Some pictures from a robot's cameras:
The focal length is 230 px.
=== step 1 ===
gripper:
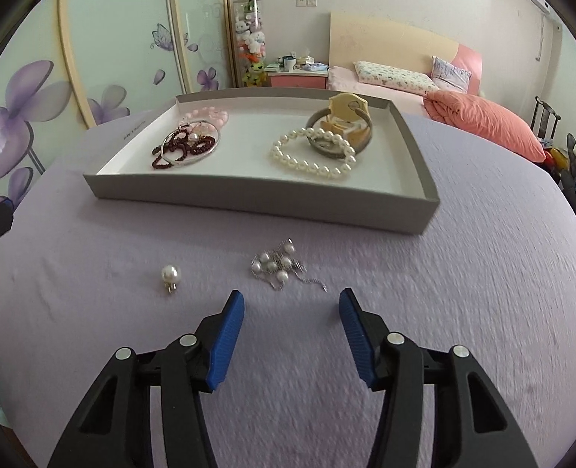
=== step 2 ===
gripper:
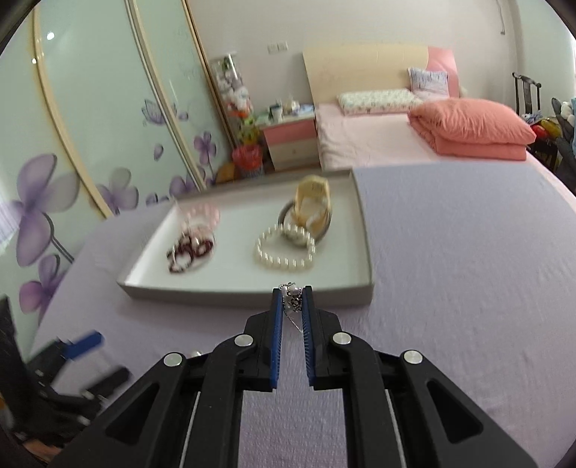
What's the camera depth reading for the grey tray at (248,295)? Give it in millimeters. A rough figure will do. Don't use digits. Two hundred five millimetres
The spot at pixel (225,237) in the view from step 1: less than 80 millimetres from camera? No
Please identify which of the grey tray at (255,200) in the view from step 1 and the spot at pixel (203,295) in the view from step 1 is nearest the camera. The spot at pixel (203,295) in the view from step 1
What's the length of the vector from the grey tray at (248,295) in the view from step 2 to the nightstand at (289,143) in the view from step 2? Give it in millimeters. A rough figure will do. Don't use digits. One thousand eight hundred seventy millimetres
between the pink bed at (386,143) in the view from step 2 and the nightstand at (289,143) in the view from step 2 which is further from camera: The nightstand
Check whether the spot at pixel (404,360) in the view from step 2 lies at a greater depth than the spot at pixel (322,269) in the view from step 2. No
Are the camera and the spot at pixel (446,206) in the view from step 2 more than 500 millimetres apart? No
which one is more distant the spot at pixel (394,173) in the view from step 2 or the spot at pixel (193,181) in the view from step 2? The spot at pixel (193,181) in the view from step 2
